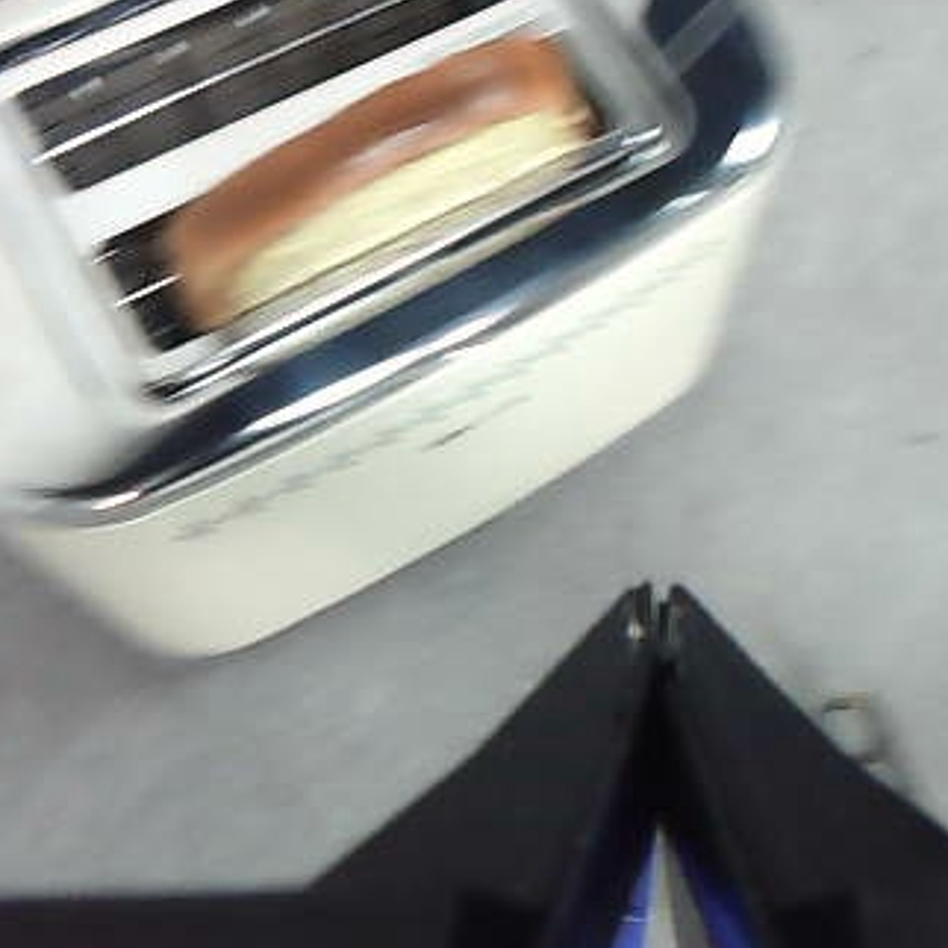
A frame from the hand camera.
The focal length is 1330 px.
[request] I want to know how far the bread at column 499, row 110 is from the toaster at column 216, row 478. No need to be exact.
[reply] 116 mm
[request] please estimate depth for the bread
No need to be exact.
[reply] 335 mm
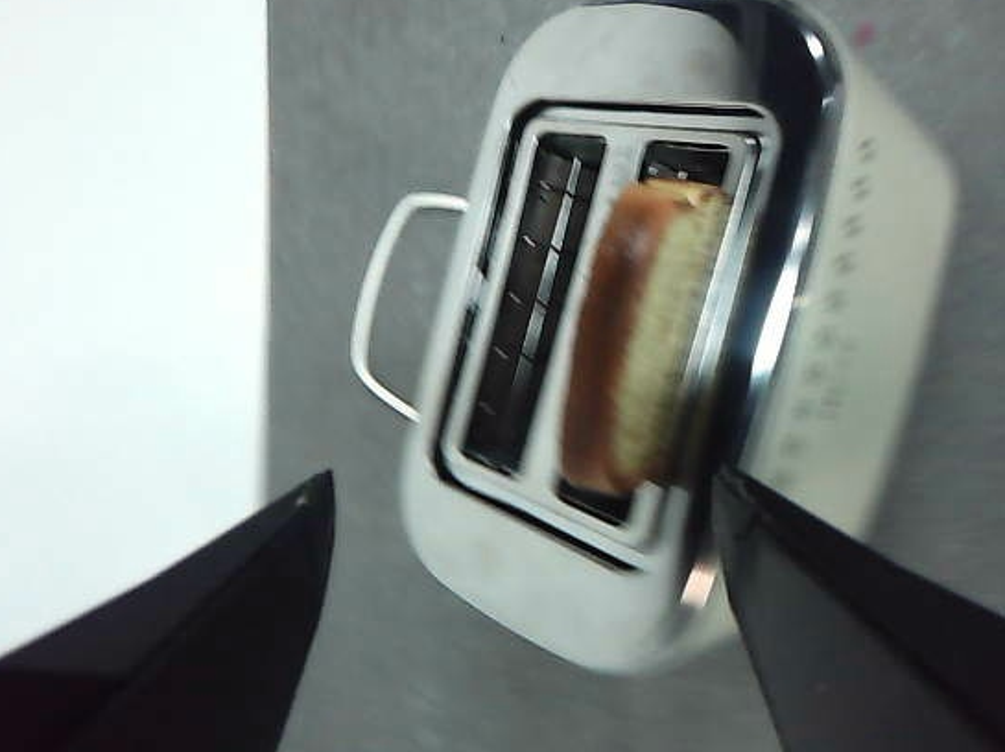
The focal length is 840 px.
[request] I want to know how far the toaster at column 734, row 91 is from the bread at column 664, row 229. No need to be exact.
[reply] 63 mm
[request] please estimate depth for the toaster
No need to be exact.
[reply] 295 mm
